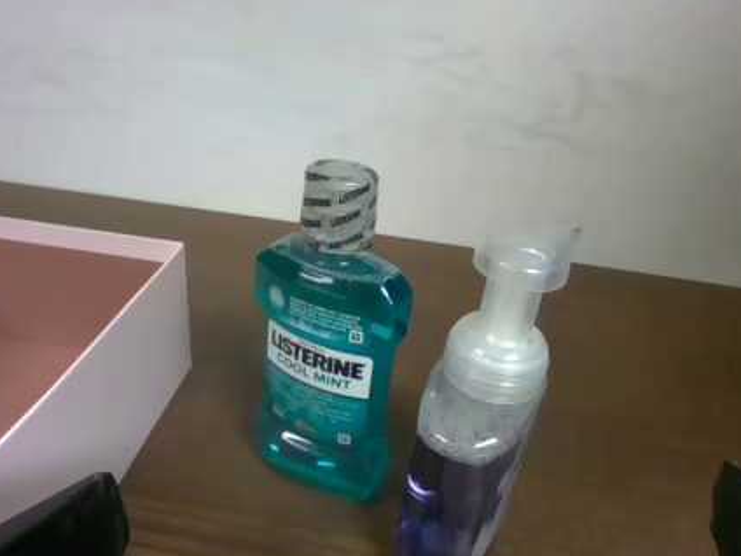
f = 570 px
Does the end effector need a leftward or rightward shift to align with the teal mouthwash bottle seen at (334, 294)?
Left.
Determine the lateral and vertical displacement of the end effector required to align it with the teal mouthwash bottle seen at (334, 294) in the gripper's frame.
Left 2.8 centimeters, down 3.0 centimeters.
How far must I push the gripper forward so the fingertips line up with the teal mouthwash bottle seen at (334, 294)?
Around 15.1 centimeters.
